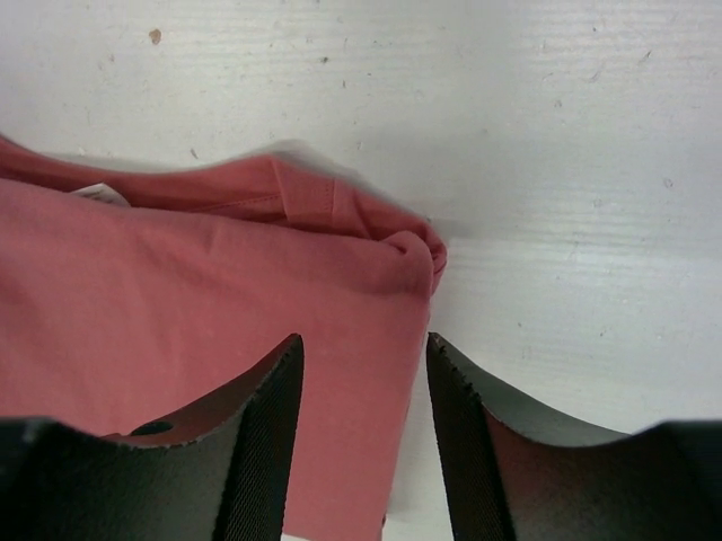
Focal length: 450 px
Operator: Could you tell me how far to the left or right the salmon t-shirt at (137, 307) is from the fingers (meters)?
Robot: Left: 0.108 meters.
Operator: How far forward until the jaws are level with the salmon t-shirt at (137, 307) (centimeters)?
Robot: 3.9 centimeters.
